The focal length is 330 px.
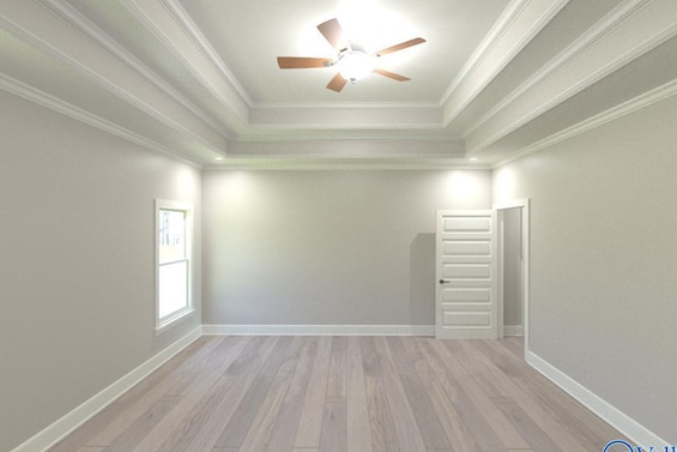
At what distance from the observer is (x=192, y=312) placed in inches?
183

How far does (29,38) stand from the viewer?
5.59 ft

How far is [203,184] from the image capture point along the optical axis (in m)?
4.97

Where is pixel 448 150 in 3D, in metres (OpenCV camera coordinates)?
(1.46, -1.00, 4.38)

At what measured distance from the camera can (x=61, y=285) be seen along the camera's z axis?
2.58 meters

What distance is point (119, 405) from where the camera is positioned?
2981 millimetres

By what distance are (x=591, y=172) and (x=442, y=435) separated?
254 centimetres

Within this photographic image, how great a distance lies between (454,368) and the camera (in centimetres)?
374

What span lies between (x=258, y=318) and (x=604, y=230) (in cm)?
428

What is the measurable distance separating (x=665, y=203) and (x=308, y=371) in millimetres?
3424

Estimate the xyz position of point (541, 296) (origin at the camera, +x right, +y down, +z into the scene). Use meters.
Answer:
(2.23, 0.78, 3.62)

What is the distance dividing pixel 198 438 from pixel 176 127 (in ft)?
8.58

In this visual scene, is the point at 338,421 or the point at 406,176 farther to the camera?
the point at 406,176

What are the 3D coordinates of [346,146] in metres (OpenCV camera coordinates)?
(0.11, -1.03, 4.33)

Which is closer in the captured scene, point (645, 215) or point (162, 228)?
point (645, 215)

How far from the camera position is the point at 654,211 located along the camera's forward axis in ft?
7.57

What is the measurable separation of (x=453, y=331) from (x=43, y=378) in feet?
14.6

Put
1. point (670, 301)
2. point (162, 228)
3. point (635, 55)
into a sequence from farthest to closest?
point (162, 228), point (670, 301), point (635, 55)

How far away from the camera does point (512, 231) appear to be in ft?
16.7

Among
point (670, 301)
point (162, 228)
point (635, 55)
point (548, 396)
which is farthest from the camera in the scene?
point (162, 228)

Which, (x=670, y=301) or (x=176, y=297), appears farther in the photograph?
(x=176, y=297)

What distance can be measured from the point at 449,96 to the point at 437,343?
319 centimetres

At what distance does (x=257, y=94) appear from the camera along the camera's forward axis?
363 centimetres
